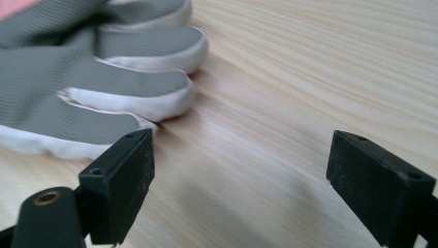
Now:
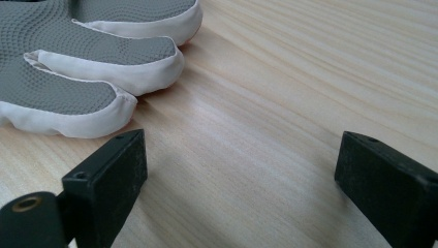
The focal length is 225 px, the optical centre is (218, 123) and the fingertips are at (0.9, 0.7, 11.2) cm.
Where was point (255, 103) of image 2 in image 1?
[259, 122]
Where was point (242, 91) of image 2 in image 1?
[247, 111]
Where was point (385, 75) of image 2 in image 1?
[375, 90]
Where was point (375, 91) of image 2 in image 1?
[366, 105]
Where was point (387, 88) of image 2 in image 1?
[377, 101]
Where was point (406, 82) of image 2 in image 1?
[393, 95]
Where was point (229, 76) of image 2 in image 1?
[235, 98]
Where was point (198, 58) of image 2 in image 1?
[206, 82]
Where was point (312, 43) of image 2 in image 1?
[307, 63]
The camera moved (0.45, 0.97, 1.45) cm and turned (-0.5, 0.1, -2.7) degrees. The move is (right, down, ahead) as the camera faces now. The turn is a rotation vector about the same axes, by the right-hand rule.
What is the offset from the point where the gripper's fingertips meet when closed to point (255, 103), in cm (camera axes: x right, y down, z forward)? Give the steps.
Same point in image 1: (259, 122)
Lens distortion: small
With the camera's turn undone = (259, 122) rotated by (0.5, -0.1, 2.7) degrees = (259, 122)
Shift in y = 122 − 103 = 19 px
Pixels from centre = 122 − 123 = -1 px
Depth = (focal length × move down − pixels from centre × move ahead) ÷ shift = (225 × 0.97 − (-1) × 1.45) ÷ 19 = (218.25 − (-1.45)) ÷ 19 = 219.7 ÷ 19 = 11.6 cm
Right of the camera = (x − centre x) × depth ÷ focal length = (255 − 218) × 11.6 ÷ 225 = 1.9 cm
Down from the camera = (y − centre y) × depth ÷ focal length = (103 − 123) × 11.6 ÷ 225 = -1.0 cm
Offset = (right, down, depth) − fingertips = (1.9, -1.0, 11.6) − (0.9, 0.7, 11.2) = (1.0, -1.7, 0.4) cm
Between the fingers? maybe
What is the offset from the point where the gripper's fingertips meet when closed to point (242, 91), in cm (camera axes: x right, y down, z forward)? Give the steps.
Same point in image 1: (247, 111)
Lens distortion: small
With the camera's turn undone = (247, 111) rotated by (0.5, -0.1, 2.7) degrees = (247, 110)
Shift in y = 110 − 91 = 19 px
Pixels from centre = 110 − 123 = -13 px
Depth = (focal length × move down − pixels from centre × move ahead) ÷ shift = (225 × 0.97 − (-13) × 1.45) ÷ 19 = (218.25 − (-18.85)) ÷ 19 = 237.1 ÷ 19 = 12.5 cm
Right of the camera = (x − centre x) × depth ÷ focal length = (242 − 218) × 12.5 ÷ 225 = 1.3 cm
Down from the camera = (y − centre y) × depth ÷ focal length = (91 − 123) × 12.5 ÷ 225 = -1.8 cm
Offset = (right, down, depth) − fingertips = (1.3, -1.8, 12.5) − (0.9, 0.7, 11.2) = (0.4, -2.5, 1.3) cm
Between the fingers? no
